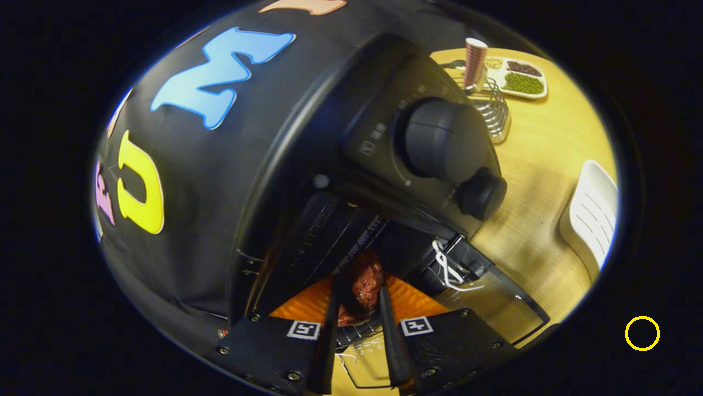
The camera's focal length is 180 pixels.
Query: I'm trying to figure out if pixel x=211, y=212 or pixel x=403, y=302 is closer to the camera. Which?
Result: Pixel x=403, y=302
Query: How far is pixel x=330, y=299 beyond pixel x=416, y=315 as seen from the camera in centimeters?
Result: About 2.3 cm
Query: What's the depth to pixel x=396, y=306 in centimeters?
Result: About 8.0 cm
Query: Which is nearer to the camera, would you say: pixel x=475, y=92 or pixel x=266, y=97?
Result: Pixel x=475, y=92
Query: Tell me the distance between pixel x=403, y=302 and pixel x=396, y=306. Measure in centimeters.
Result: About 0.5 cm
